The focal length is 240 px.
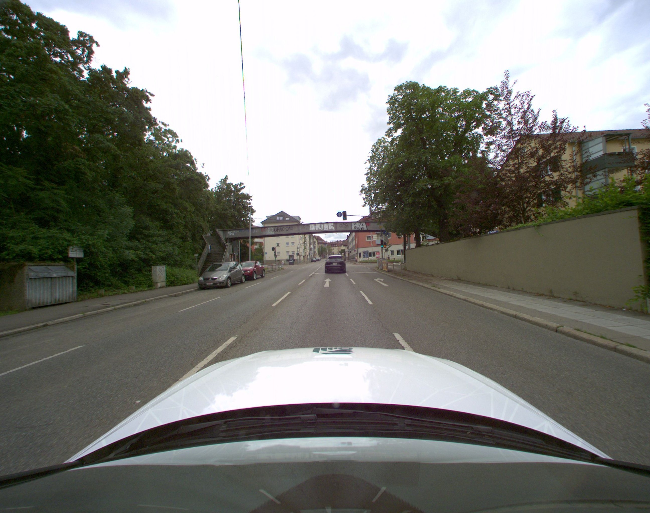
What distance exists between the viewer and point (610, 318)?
16.1ft

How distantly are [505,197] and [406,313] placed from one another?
7.21 metres

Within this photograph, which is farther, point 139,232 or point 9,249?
point 139,232

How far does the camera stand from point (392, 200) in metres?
16.9

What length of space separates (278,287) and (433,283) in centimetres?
784

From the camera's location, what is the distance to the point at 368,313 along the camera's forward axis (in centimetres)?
655

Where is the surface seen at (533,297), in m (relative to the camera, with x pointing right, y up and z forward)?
(6.14, -1.25, 7.33)

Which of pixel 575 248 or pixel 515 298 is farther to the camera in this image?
pixel 515 298

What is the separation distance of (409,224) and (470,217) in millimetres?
9821

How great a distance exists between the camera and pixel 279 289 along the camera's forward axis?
12.3 metres

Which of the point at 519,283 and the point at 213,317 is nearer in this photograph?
the point at 213,317

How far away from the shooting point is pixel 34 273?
880 cm

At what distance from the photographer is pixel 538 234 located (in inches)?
297

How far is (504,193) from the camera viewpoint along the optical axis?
31.2ft

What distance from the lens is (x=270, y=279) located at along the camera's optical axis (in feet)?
60.8

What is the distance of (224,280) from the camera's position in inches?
565

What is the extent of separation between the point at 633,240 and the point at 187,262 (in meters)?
22.1

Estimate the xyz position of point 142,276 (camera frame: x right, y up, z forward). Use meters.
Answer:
(-11.11, -1.24, 14.45)

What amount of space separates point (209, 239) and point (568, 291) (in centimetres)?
3302

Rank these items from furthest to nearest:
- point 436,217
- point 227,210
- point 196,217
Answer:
point 227,210 > point 196,217 > point 436,217

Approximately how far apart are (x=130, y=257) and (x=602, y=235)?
18.9 m

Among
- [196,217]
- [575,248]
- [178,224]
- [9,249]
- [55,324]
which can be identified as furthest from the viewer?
[196,217]

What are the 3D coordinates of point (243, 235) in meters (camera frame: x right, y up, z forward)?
(-11.61, 2.59, 32.99)
